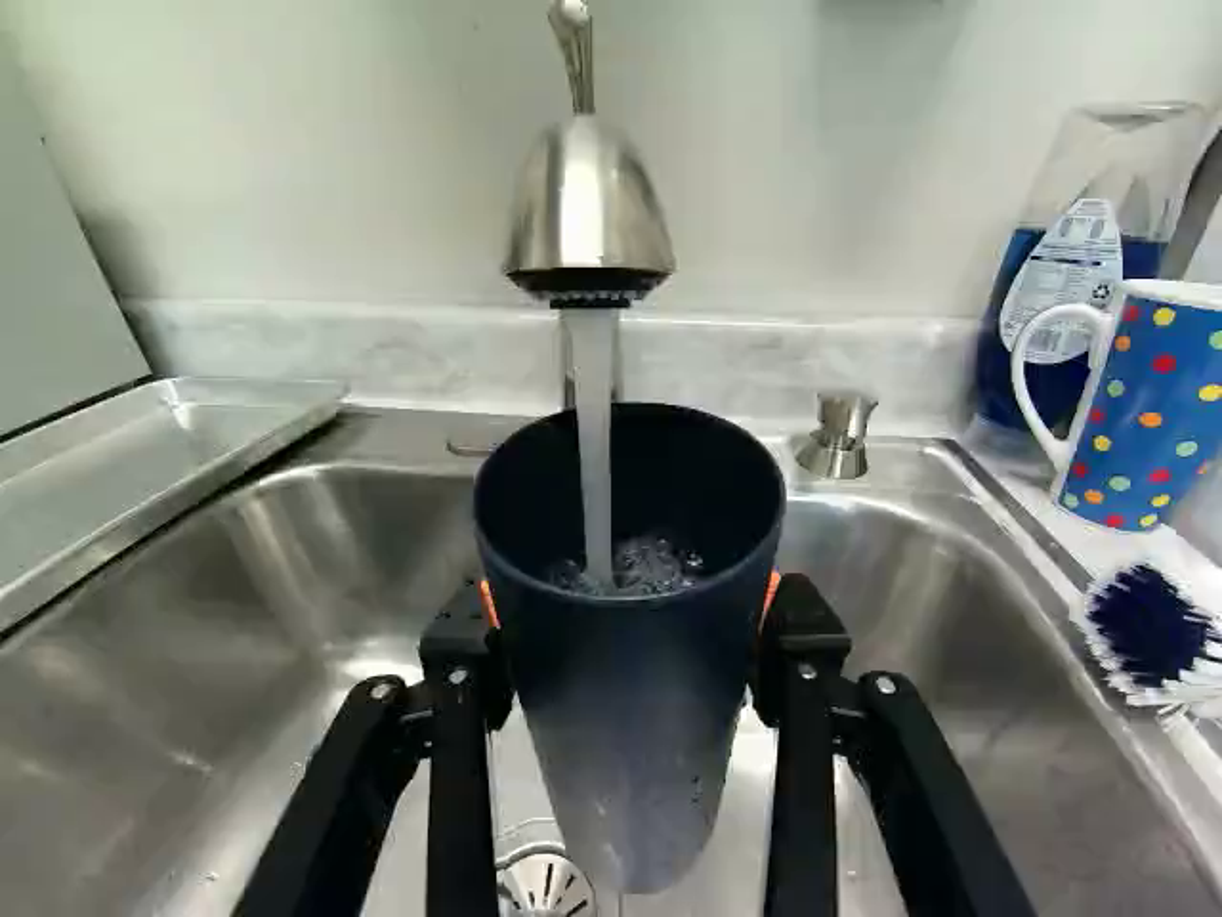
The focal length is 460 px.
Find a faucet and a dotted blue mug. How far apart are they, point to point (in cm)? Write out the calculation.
Faucet: pixel (587, 228), depth ≈ 12.1 cm
Dotted blue mug: pixel (1148, 421), depth ≈ 25.5 cm
Gap in the image plane ≈ 31.4 cm
Depth gap = 25.5 − 12.1 = 13.4 cm
Distance = √(gap in the image plane² + depth gap²) = √(31.4² + 13.4²) = 34.1 cm
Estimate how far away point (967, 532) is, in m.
0.294
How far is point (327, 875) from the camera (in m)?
0.085
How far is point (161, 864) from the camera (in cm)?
28.8
